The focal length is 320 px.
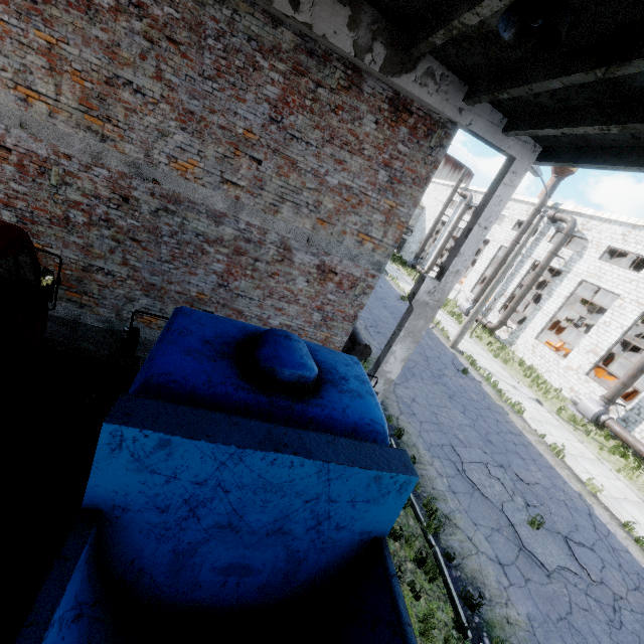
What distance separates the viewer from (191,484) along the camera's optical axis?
2646 mm

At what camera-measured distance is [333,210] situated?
6.91 meters

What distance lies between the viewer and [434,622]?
5469 millimetres

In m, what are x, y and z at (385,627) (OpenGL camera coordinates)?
(0.56, -2.67, -2.82)

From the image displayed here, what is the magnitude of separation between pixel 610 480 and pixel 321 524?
16.5 m

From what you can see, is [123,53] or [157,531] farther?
[123,53]

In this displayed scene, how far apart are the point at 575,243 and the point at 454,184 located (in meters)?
15.4

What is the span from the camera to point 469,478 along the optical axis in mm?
9500

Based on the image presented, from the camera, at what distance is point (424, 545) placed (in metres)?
7.02

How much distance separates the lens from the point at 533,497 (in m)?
10.1

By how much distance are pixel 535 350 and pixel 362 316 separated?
15.1m

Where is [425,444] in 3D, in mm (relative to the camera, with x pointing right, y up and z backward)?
(3276, -3883, -10227)

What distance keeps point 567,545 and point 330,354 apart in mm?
9706

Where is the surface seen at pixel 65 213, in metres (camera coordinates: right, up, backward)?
(-4.94, 2.09, -6.21)

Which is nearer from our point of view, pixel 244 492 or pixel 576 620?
pixel 244 492

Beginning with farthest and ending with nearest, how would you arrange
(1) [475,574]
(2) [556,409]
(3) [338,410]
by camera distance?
(2) [556,409] → (1) [475,574] → (3) [338,410]

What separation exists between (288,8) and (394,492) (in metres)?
6.57

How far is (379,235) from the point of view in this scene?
733 centimetres

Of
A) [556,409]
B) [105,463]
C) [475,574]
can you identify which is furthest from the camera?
[556,409]

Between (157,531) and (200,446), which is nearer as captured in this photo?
(200,446)

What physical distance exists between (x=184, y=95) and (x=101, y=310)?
476 centimetres

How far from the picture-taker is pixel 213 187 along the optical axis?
637 centimetres

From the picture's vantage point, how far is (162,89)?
5535mm
